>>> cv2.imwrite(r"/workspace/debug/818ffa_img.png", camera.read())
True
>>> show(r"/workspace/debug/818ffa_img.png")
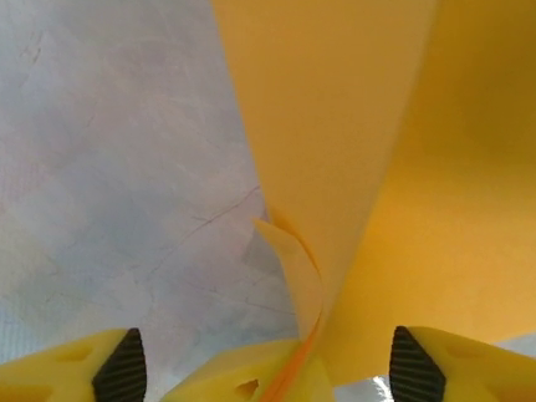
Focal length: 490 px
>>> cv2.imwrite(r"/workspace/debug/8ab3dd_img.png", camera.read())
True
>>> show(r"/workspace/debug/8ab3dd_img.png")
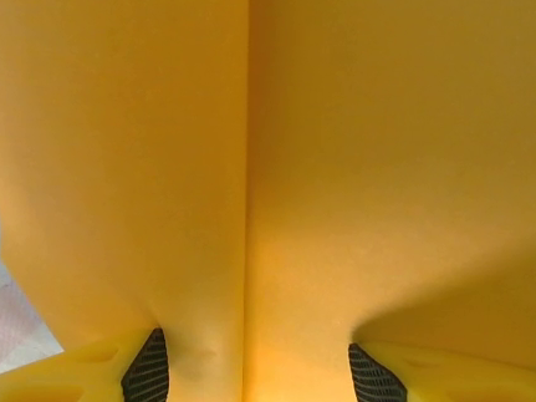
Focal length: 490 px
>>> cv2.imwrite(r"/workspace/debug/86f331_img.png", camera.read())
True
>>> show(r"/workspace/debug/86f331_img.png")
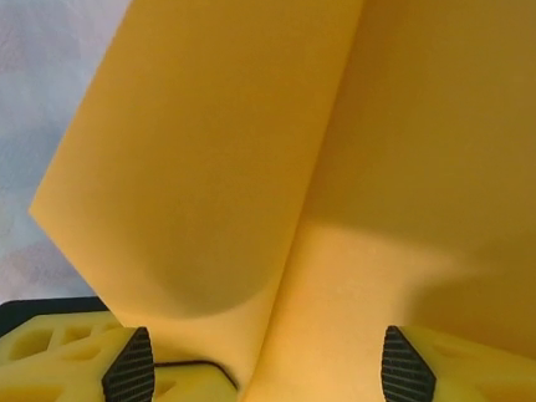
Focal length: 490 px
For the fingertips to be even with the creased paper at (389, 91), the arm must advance 1.1 cm.
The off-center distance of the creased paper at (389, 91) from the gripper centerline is 2.0 cm right.
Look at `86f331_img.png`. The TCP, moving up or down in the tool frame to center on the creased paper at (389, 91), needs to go 4.8 cm up.
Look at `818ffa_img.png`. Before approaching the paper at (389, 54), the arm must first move 2.5 cm right and 4.9 cm up.
